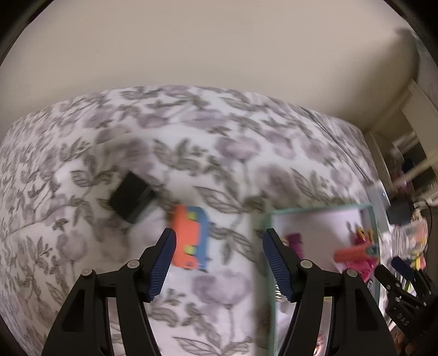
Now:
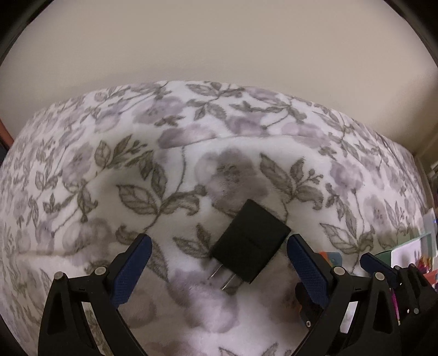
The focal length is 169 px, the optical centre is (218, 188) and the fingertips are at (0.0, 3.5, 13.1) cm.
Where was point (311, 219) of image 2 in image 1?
[186, 183]
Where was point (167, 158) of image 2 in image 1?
[97, 150]
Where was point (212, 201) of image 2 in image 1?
[118, 174]
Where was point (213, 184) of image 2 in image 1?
[121, 164]
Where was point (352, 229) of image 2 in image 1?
[233, 192]
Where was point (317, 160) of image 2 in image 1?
[203, 137]
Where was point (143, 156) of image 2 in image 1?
[85, 151]
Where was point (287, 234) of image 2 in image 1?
[150, 193]
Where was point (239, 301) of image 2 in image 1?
[129, 239]
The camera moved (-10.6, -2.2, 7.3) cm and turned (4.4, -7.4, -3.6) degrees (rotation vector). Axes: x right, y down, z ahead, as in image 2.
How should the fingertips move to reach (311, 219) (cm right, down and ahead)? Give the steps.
Match in image 1: (186, 183)
Lens distortion: too large to triangulate
Depth by eye ≈ 14.7 cm
Right of the camera ≈ 9.2 cm
Down from the camera ≈ 3.1 cm
From the fingertips = (right, down, depth) - fingertips = (9.2, 3.1, 14.7) - (0.0, 3.5, 13.1) = (9.2, -0.4, 1.6) cm
Would the fingertips close on that exact spot? no
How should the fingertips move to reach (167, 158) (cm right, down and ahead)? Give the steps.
Match in image 1: (97, 150)
Lens distortion: too large to triangulate
Depth by eye ≈ 16.3 cm
Right of the camera ≈ -5.1 cm
Down from the camera ≈ -3.0 cm
From the fingertips = (right, down, depth) - fingertips = (-5.1, -3.0, 16.3) - (0.0, 3.5, 13.1) = (-5.1, -6.5, 3.2) cm
Would the fingertips close on that exact spot? no
